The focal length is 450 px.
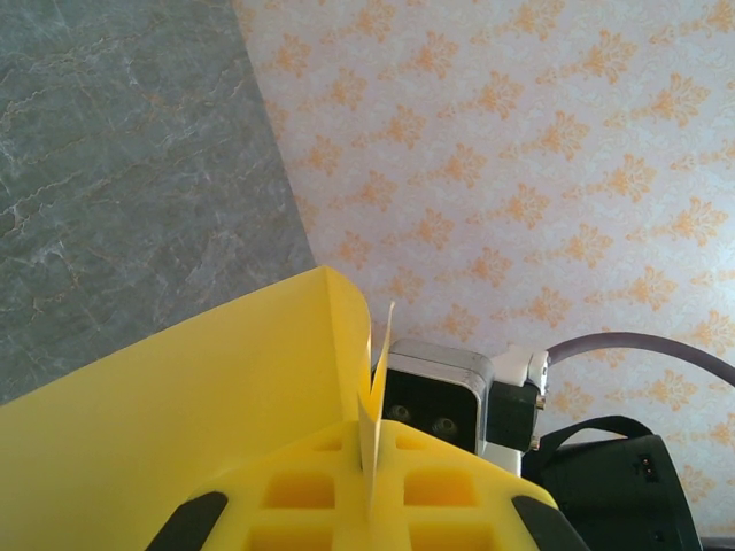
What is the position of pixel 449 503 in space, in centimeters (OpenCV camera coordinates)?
(1.4, 3.6, 7.1)

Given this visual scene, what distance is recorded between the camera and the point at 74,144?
1.042 feet

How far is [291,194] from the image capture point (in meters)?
0.60

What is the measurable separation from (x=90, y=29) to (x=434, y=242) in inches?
17.63

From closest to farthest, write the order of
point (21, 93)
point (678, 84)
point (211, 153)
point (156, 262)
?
1. point (21, 93)
2. point (156, 262)
3. point (211, 153)
4. point (678, 84)

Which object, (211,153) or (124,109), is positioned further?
(211,153)

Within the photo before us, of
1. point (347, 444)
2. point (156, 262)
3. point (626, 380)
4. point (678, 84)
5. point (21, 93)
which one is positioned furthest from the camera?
point (626, 380)

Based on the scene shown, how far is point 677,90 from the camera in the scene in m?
0.51

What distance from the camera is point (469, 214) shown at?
610 mm

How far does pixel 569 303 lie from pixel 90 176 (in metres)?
0.56

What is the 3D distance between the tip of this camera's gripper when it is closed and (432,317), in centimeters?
57.9

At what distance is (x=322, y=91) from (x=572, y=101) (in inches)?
12.75

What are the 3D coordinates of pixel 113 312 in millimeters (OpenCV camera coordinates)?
(-177, 26, 318)

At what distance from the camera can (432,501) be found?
0.07m

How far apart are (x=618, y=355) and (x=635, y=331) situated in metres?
0.04

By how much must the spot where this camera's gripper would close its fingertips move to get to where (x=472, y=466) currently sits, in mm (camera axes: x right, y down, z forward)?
(16, -5, -23)

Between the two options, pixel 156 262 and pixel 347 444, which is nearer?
pixel 347 444

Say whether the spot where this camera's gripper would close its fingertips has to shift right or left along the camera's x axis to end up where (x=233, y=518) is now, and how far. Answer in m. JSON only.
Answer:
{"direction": "left", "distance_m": 0.018}

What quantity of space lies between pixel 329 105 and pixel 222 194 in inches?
9.68

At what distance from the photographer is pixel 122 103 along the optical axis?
14.45 inches

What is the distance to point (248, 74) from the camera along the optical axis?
0.57 meters

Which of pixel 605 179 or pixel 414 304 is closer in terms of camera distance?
pixel 605 179

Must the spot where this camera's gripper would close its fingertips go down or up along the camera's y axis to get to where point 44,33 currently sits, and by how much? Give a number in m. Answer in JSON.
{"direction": "up", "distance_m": 0.205}

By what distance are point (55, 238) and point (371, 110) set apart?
0.43m

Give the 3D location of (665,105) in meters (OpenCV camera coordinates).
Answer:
(0.347, -0.196, 0.512)

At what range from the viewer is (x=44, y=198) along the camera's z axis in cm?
29.0

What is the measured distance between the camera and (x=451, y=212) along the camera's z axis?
0.62 m
